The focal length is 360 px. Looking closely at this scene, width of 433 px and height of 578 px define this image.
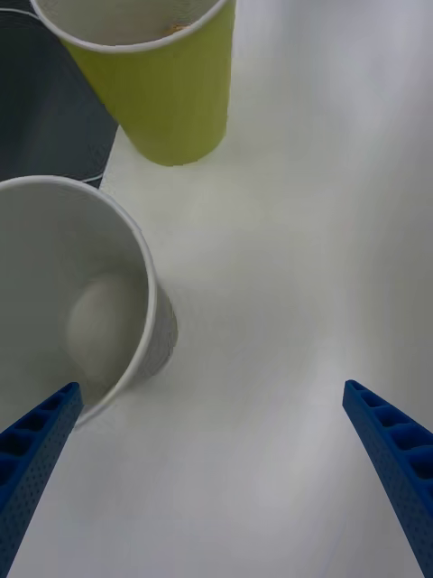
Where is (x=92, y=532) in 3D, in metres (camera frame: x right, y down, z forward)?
(-0.152, 0.298, 0.434)

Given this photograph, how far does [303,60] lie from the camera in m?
0.56

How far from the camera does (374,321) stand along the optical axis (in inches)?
18.38

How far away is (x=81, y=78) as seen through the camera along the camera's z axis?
1.52 m

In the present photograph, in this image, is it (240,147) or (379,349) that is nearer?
(379,349)

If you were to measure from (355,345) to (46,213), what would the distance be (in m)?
0.39

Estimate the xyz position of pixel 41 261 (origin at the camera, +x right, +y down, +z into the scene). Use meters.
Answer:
(-0.186, -0.031, 0.376)

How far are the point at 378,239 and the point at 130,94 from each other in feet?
1.20

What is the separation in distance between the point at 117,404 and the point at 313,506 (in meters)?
0.27

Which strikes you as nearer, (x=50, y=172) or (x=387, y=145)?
(x=387, y=145)

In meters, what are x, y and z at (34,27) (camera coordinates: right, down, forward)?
(-0.822, -1.199, 1.601)

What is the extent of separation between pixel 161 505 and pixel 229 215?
0.39 m

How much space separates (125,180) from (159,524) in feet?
1.55

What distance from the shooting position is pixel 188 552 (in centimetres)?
42.1

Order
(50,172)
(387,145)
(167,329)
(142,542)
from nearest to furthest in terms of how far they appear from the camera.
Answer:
(167,329) → (142,542) → (387,145) → (50,172)

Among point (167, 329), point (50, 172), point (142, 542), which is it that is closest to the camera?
point (167, 329)

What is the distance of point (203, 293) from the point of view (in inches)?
19.34

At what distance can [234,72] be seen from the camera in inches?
22.37

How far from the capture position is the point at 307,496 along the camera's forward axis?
1.396 feet

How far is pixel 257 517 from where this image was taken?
1.392 feet

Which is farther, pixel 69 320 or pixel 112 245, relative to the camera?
pixel 69 320

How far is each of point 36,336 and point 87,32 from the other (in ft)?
1.22

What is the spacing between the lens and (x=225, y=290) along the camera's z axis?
490 millimetres
